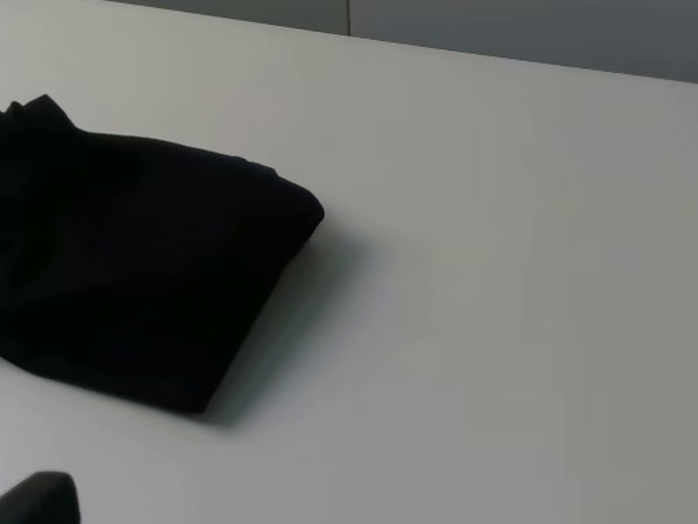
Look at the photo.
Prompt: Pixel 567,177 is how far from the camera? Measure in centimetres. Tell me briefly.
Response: The estimated depth of pixel 567,177 from the camera is 55.2 centimetres.

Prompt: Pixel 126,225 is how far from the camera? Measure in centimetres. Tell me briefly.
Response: The estimated depth of pixel 126,225 from the camera is 48.9 centimetres.

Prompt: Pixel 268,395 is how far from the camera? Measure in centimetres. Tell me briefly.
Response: The estimated depth of pixel 268,395 from the camera is 44.4 centimetres.

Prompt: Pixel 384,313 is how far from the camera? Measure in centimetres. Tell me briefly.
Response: The estimated depth of pixel 384,313 from the camera is 47.9 centimetres.

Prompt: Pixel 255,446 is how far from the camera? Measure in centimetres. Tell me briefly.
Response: The estimated depth of pixel 255,446 from the camera is 42.4 centimetres.

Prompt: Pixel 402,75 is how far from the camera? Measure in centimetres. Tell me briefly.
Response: The estimated depth of pixel 402,75 from the camera is 62.9 centimetres.

